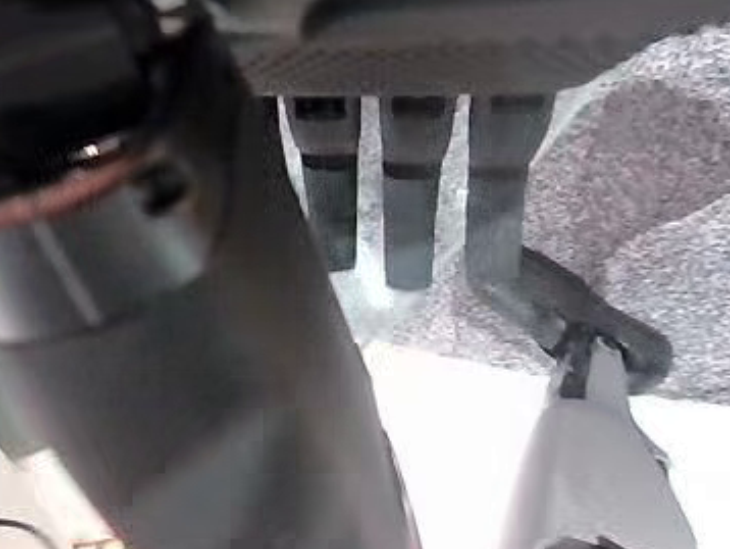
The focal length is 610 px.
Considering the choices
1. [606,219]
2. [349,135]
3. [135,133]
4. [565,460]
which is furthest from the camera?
[606,219]

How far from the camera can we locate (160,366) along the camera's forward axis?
64mm

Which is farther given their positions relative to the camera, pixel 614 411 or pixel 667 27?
pixel 614 411

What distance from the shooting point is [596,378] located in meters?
0.52

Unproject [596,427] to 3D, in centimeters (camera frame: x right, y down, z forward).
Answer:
(16.0, 10.5, 42.9)

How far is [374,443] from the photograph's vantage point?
0.296 ft

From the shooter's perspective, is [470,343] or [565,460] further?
[470,343]

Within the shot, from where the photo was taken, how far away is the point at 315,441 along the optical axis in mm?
78

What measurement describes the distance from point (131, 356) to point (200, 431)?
13mm

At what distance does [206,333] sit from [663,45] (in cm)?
55.1

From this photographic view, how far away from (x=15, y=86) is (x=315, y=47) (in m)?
0.03

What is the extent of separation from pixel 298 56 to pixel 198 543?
0.06 meters

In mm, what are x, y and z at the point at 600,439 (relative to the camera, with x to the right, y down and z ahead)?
(155, 108, 407)

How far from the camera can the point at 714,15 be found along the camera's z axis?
6.3 centimetres

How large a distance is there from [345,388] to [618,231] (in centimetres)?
55.3

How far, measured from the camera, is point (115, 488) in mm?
72

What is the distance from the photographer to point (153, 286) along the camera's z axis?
0.196 feet

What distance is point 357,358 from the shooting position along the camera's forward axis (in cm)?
8.8

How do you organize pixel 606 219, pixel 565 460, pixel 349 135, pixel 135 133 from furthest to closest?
pixel 606 219, pixel 565 460, pixel 349 135, pixel 135 133

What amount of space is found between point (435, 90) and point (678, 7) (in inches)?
1.15

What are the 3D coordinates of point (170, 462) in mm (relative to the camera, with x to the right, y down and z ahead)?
(-22, 22, 71)

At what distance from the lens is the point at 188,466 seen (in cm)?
7.2

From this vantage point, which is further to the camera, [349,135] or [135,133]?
[349,135]
